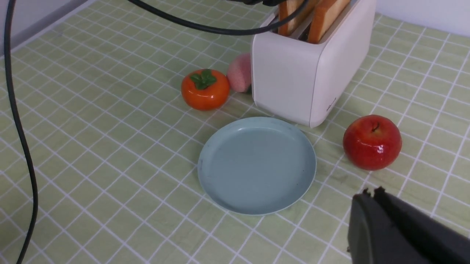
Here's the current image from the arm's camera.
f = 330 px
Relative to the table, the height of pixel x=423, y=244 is thirty-seven centimetres.
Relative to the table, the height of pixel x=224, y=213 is zero centimetres.
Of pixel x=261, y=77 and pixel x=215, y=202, pixel x=215, y=202 is lower.
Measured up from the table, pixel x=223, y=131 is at two centimetres.
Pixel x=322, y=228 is zero centimetres above the table.
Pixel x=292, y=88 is ten centimetres above the table.
